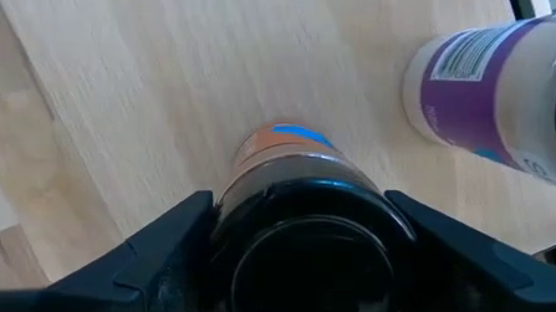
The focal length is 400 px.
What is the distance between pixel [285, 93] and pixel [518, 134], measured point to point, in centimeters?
9.3 cm.
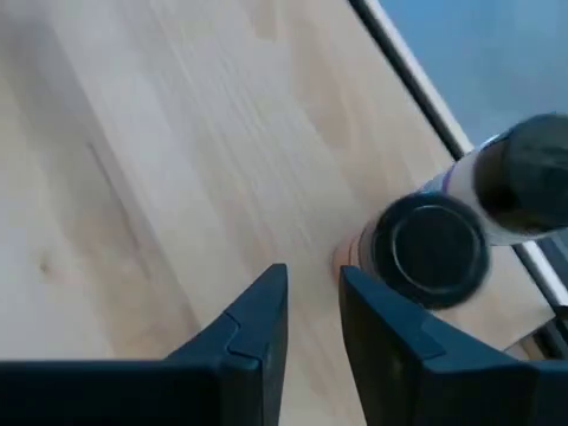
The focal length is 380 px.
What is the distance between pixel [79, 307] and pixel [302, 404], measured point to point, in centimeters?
17.5 cm.
